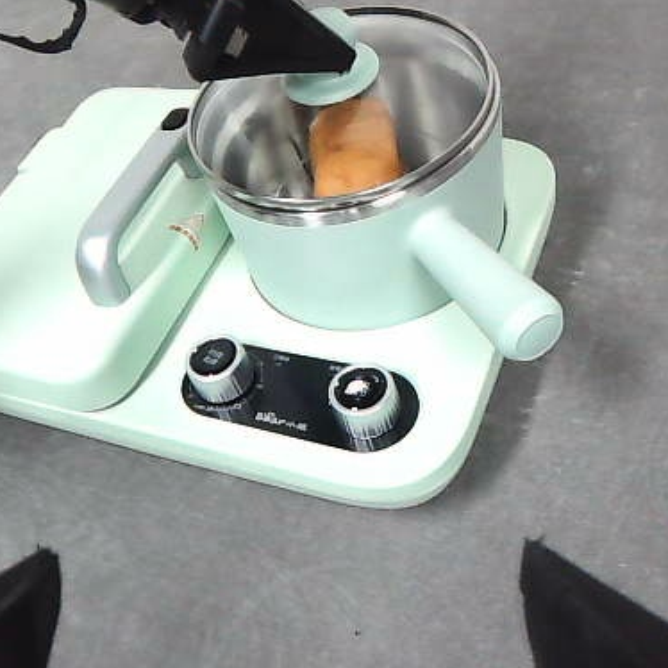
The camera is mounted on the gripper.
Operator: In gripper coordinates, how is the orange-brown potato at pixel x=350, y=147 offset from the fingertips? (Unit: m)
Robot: Right by 0.031 m, up by 0.035 m, forward by 0.316 m.
